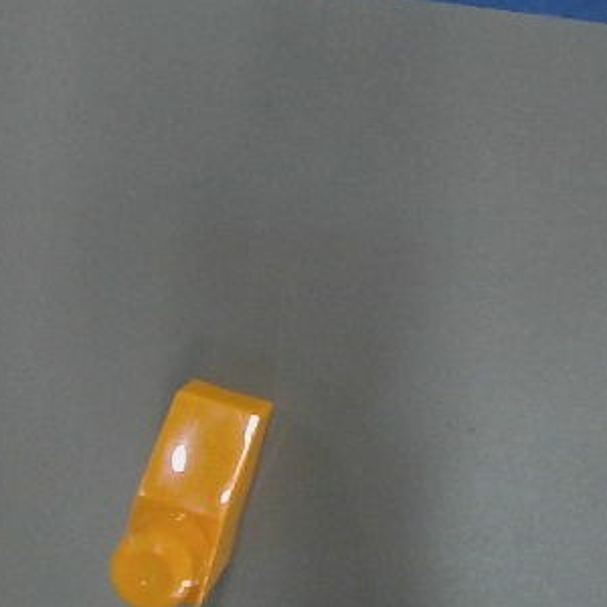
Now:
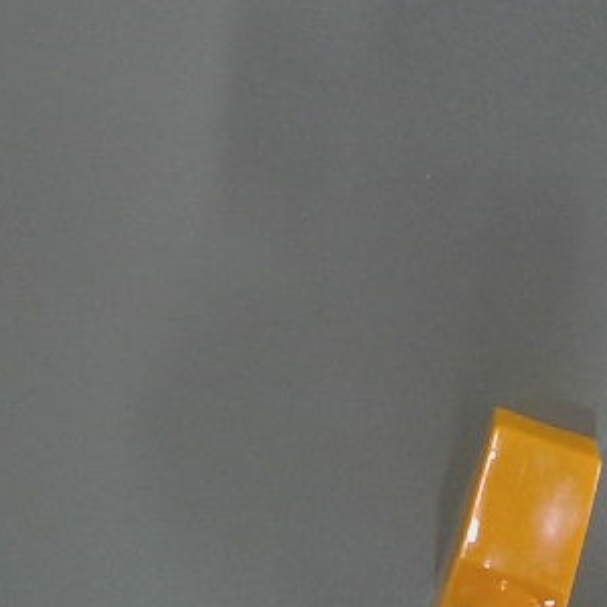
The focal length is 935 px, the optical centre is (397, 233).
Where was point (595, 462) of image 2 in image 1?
[260, 417]
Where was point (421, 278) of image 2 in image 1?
[130, 275]
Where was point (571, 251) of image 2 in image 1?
[247, 251]
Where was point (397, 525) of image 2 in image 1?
[117, 479]
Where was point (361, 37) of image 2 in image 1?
[75, 82]
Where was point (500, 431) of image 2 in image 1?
[180, 395]
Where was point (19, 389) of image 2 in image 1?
out of view
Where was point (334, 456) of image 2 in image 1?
[65, 424]
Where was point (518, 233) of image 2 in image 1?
[205, 238]
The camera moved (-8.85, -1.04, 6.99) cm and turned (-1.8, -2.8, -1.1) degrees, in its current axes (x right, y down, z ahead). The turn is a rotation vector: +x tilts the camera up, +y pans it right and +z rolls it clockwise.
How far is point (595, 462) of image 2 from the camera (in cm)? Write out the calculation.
Match in image 1: (260, 417)
Lens distortion: small
Corrected for the turn = (260, 417) rotated by (1.8, 2.8, 1.1) degrees = (304, 383)
Shift in x = 304 − 595 = -291 px
Pixels from centre = 304 − 397 = -93 px
Depth = (focal length × move right − pixels from centre × move ahead) / shift = (935 × (-8.85) − (-93) × 6.99) / (-291) = (-8274.75 − (-650.07)) / (-291) = -7624.68 / (-291) = 26.2 cm
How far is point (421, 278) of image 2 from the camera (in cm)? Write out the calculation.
Match in image 1: (130, 275)
Lens distortion: small
Corrected for the turn = (130, 275) rotated by (1.8, 2.8, 1.1) degrees = (179, 241)
Shift in x = 179 − 421 = -242 px
Pixels from centre = 179 − 397 = -218 px
Depth = (focal length × move right − pixels from centre × move ahead) / shift = (935 × (-8.85) − (-218) × 6.99) / (-242) = (-8274.75 − (-1523.82)) / (-242) = -6750.93 / (-242) = 27.9 cm
